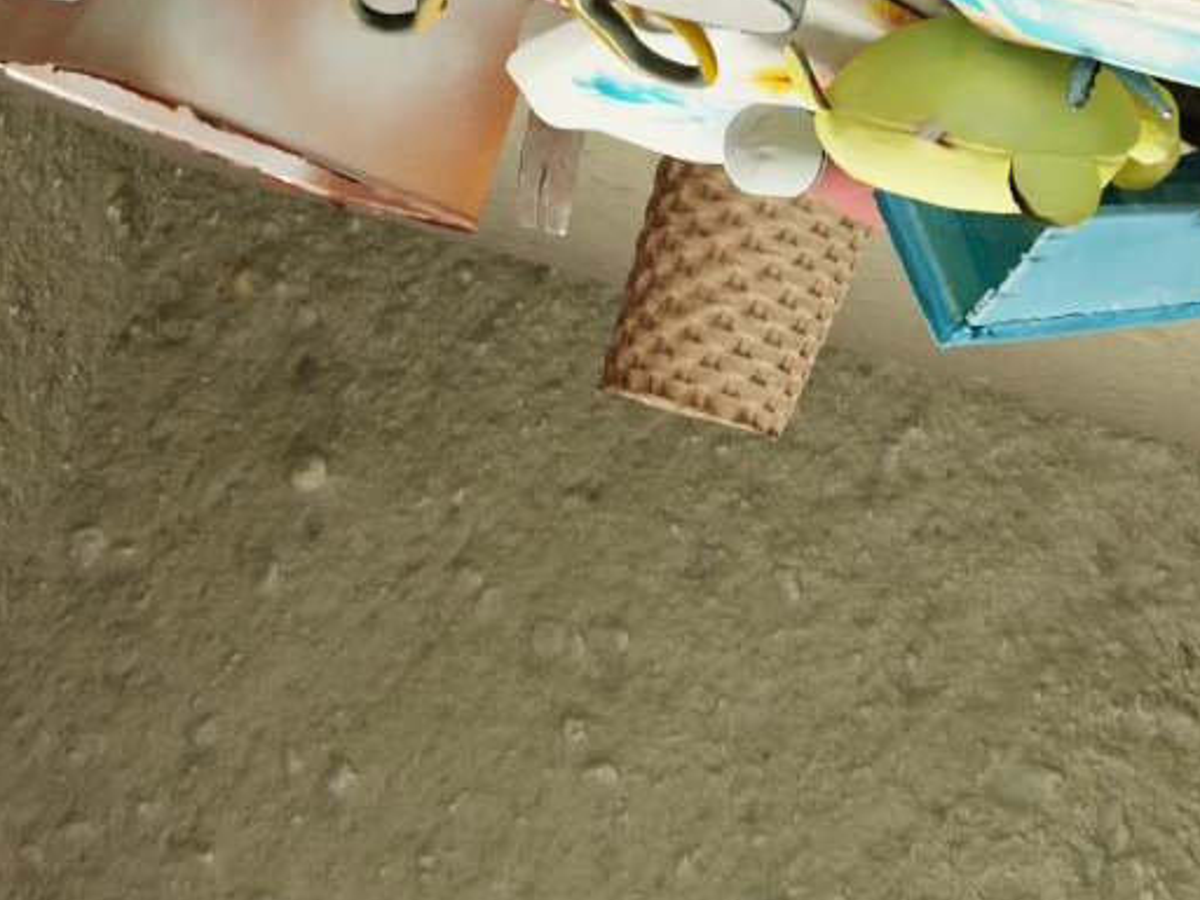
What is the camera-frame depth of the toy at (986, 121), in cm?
90.9
